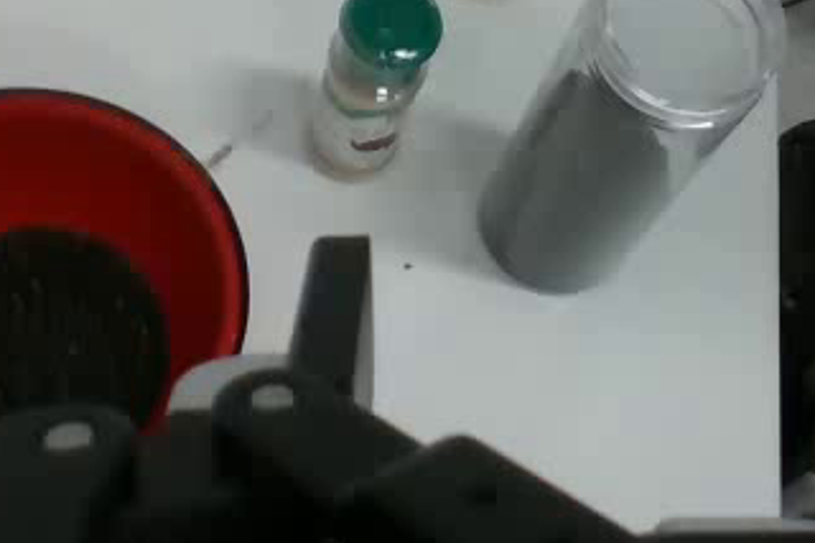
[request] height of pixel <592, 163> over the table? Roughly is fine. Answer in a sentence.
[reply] Its height is 0.12 meters.
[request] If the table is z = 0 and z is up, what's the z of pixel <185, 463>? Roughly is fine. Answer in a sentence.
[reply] It's 0.44 meters up.
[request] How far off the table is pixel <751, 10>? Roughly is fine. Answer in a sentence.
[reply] It's 0.17 meters up.
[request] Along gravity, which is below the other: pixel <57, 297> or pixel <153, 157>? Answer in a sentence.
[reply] Pixel <57, 297> is lower.
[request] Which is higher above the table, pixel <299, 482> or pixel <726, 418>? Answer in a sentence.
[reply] Pixel <299, 482> is higher.
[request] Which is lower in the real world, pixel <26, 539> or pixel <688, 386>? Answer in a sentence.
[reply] Pixel <688, 386> is lower.
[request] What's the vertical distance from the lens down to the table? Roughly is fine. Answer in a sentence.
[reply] The camera is at 0.58 meters.
